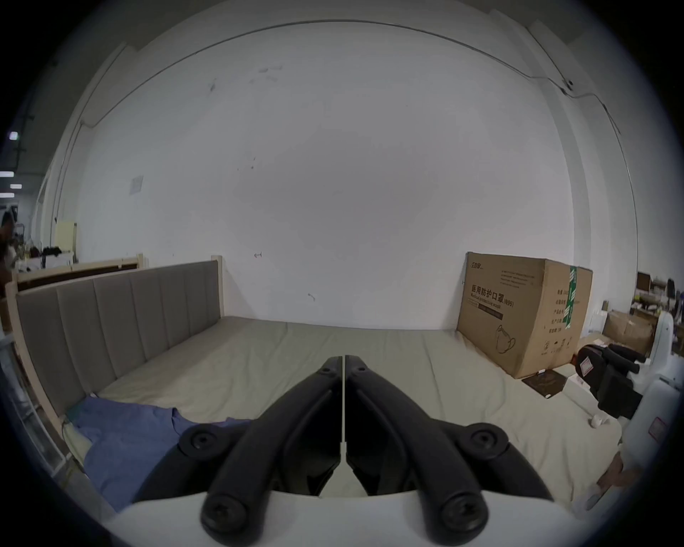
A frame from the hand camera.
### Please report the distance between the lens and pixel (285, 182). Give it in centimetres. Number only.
107.0

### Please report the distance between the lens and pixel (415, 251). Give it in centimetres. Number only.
110.6

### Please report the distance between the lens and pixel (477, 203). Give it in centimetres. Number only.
105.0

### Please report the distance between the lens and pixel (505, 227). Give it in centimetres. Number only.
105.5

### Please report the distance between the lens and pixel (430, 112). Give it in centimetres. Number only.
97.6

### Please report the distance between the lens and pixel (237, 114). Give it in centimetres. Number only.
100.7

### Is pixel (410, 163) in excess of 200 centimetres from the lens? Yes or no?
No

